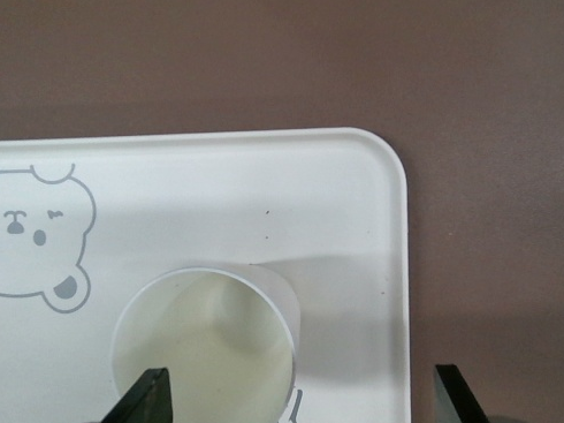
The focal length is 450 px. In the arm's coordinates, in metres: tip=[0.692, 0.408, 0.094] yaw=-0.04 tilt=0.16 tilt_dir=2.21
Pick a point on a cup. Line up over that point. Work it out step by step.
Cup: pixel (215, 324)
Spot straight below the gripper: (327, 316)
Offset right in the picture: about -0.066 m
Offset up in the picture: about -0.005 m
Picture right, in the arm's axes = (cos(yaw), sin(yaw)) = (cos(-0.04), sin(-0.04)) = (0.999, -0.040)
Picture up, in the arm's axes = (-sin(yaw), cos(yaw)) = (0.040, 0.999)
Move = offset right * picture right + offset up * picture up = -0.066 * (0.999, -0.040) + (-0.005) * (0.040, 0.999) = (-0.066, -0.002) m
Goal = tip + move = (0.692, 0.408) + (-0.066, -0.002) = (0.626, 0.406) m
Length of the move = sqrt((-0.066)^2 + (-0.002)^2) = 0.066 m
Lined up before moving (within 0.02 m)? 0.066 >= 0.02, so no
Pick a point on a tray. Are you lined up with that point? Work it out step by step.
Tray: pixel (71, 221)
Spot straight below the gripper: (327, 316)
Offset right in the picture: about -0.154 m
Offset up in the picture: about 0.057 m
Picture right, in the arm's axes = (cos(yaw), sin(yaw)) = (cos(-0.04), sin(-0.04)) = (0.999, -0.040)
Picture up, in the arm's axes = (-sin(yaw), cos(yaw)) = (0.040, 0.999)
Move = offset right * picture right + offset up * picture up = -0.154 * (0.999, -0.040) + 0.057 * (0.040, 0.999) = (-0.152, 0.063) m
Goal = tip + move = (0.692, 0.408) + (-0.152, 0.063) = (0.540, 0.471) m
Length of the move = sqrt((-0.152)^2 + 0.063^2) = 0.165 m
Lined up (within 0.02 m)? 0.165 >= 0.02, so no
